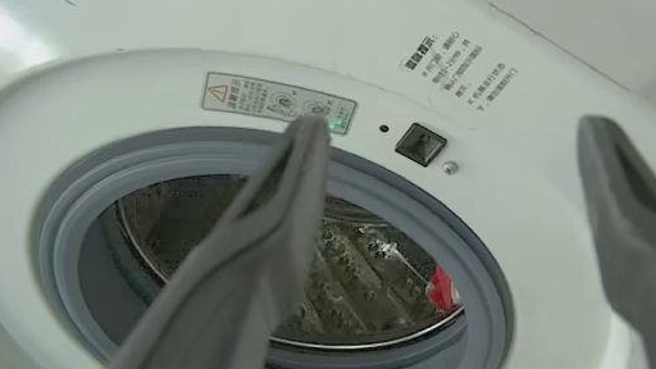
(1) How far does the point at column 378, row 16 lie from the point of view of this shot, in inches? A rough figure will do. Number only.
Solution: 11
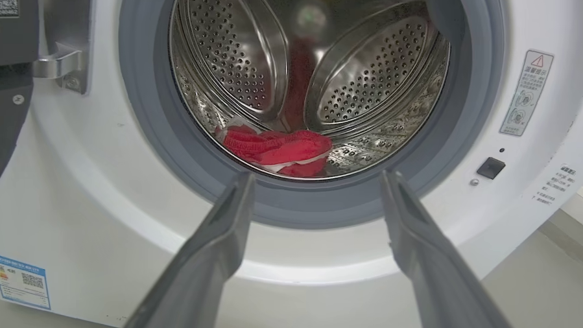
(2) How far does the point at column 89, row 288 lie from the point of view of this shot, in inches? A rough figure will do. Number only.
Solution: 18
